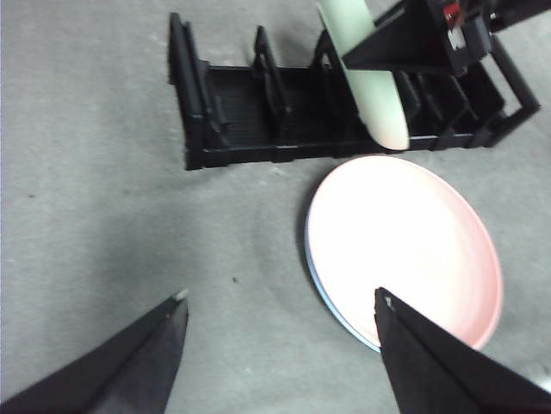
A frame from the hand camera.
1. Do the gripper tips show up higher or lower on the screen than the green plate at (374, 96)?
lower
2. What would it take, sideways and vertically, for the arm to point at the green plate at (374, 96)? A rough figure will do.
right: 74 mm; up: 44 mm
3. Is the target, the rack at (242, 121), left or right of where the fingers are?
left
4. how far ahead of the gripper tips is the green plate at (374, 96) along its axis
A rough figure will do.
about 222 mm
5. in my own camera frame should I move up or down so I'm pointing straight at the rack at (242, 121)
up
